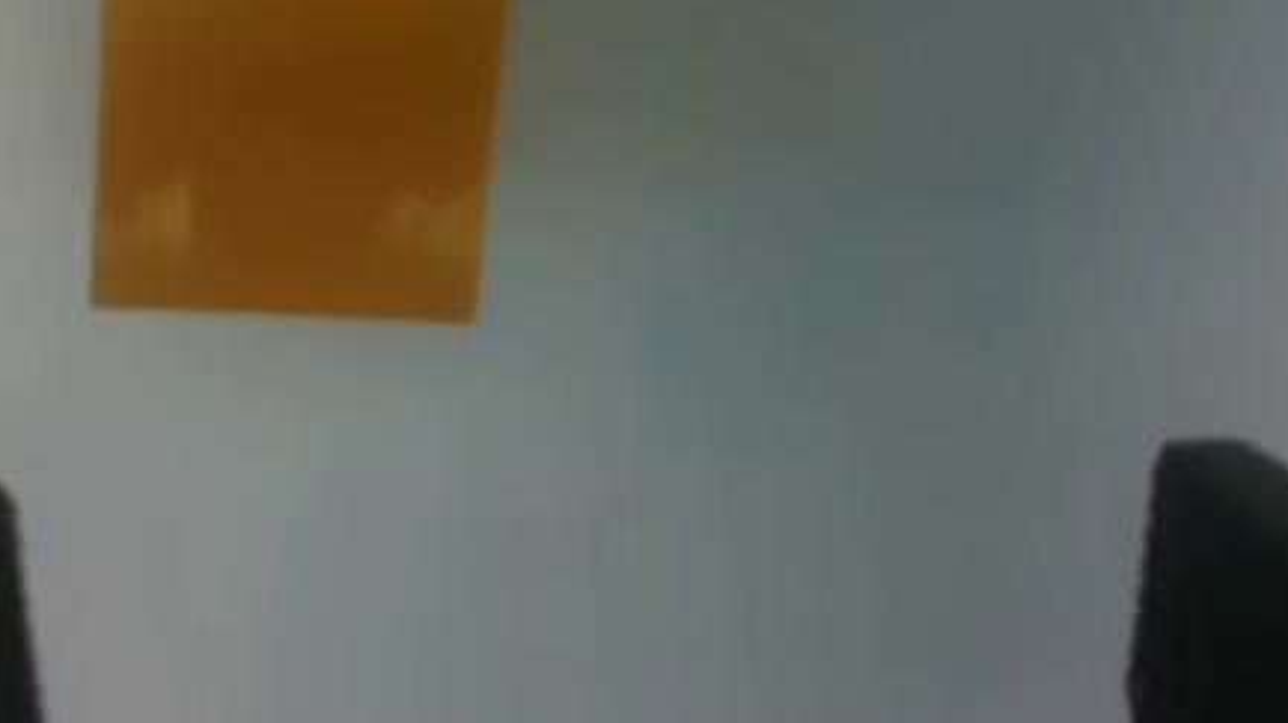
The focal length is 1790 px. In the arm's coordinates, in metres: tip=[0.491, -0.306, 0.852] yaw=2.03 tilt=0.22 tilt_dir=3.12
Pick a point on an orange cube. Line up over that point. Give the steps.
Orange cube: at (298, 99)
Where the gripper would land: (475, 283)
Gap right in the picture: about -0.017 m
Gap up in the picture: about 0.020 m
Picture right, in the arm's axes = (cos(yaw), sin(yaw)) = (cos(2.03), sin(2.03)) = (-0.443, 0.896)
Picture up, in the arm's axes = (-sin(yaw), cos(yaw)) = (-0.896, -0.443)
Move = gap right * picture right + gap up * picture up = -0.017 * (-0.443, 0.896) + 0.020 * (-0.896, -0.443) = (-0.010, -0.024) m
New position = tip + move = (0.491, -0.306) + (-0.010, -0.024) = (0.481, -0.330) m
Length of the move = sqrt((-0.010)^2 + (-0.024)^2) = 0.026 m
Lined up already (within 0.02 m)? 0.026 >= 0.02, so no
